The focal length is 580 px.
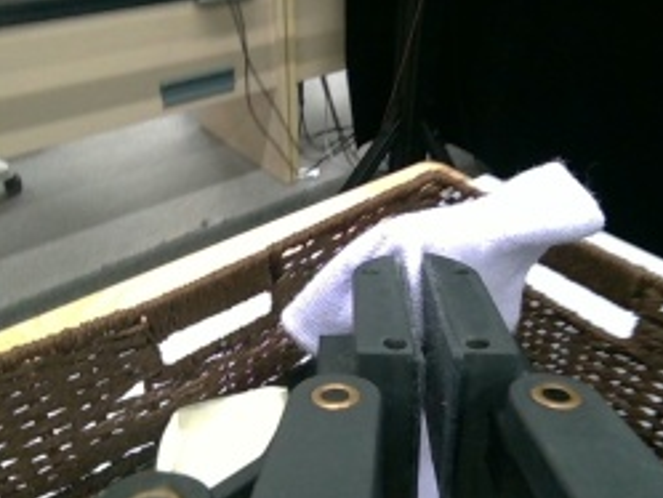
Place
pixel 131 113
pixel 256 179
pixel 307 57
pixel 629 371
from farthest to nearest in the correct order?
pixel 256 179 → pixel 307 57 → pixel 131 113 → pixel 629 371

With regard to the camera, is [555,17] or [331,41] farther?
[331,41]

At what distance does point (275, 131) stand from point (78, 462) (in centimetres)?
161.7

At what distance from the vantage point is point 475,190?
16.07 inches

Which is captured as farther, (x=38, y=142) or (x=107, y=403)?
(x=38, y=142)

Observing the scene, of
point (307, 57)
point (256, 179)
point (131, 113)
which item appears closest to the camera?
point (131, 113)

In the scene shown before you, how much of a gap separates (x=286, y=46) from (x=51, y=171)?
947mm

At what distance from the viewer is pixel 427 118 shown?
1.680m

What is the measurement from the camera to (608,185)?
1358 mm

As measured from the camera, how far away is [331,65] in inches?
71.42

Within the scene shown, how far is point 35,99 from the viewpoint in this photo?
4.467 feet

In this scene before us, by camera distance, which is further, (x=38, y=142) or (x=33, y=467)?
(x=38, y=142)

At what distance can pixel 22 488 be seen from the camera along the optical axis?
1.023 feet

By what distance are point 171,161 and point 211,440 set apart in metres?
1.850

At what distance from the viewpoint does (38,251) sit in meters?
1.651

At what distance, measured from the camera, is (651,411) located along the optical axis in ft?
1.124

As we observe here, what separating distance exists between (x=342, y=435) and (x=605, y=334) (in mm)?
338

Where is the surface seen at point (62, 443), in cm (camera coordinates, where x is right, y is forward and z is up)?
(-14.6, 31.3, -10.6)

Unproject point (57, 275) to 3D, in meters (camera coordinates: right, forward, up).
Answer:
(-0.732, 1.563, -0.072)

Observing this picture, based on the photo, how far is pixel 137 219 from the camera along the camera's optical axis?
5.823ft

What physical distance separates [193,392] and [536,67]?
1330mm

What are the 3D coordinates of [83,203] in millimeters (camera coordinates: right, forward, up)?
(-778, 1849, 141)
